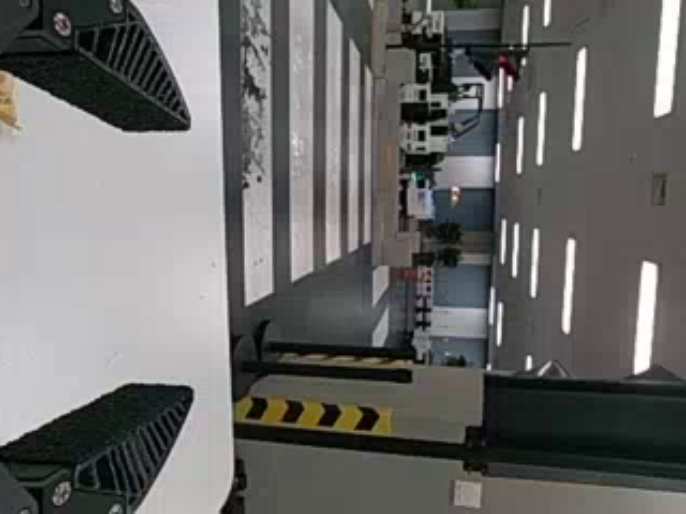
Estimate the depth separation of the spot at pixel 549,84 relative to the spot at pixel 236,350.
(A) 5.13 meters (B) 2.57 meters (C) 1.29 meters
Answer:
(A) 5.13 meters
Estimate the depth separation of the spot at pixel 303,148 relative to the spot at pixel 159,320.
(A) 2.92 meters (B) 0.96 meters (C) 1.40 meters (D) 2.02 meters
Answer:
(A) 2.92 meters
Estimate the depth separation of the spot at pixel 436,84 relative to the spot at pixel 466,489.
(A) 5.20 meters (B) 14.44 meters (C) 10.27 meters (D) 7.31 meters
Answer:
(D) 7.31 meters
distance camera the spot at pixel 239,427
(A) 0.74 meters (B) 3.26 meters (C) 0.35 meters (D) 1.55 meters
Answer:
(D) 1.55 meters
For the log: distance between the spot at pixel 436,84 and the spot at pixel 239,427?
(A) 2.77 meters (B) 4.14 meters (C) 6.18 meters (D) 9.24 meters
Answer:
(D) 9.24 meters
